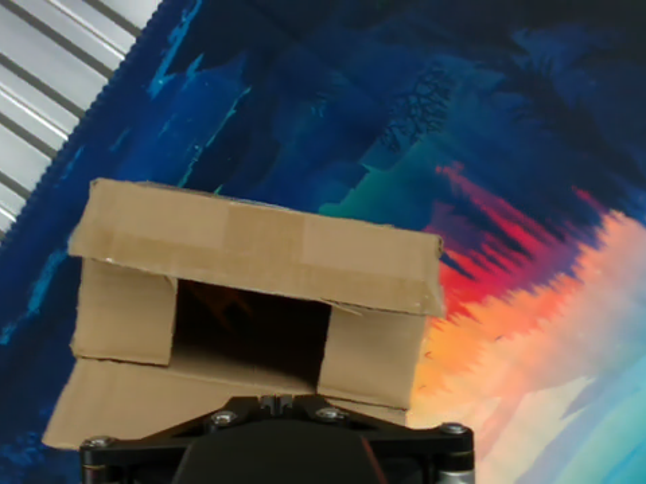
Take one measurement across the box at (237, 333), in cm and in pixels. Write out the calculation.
Actual size ≈ 20.6 cm
Edges: (78, 312), (418, 358)
Apparent size = √((418 − 78)² + (358 − 312)²) = 343 px
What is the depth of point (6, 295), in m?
0.499
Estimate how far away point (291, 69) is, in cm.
48.9
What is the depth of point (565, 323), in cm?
51.0
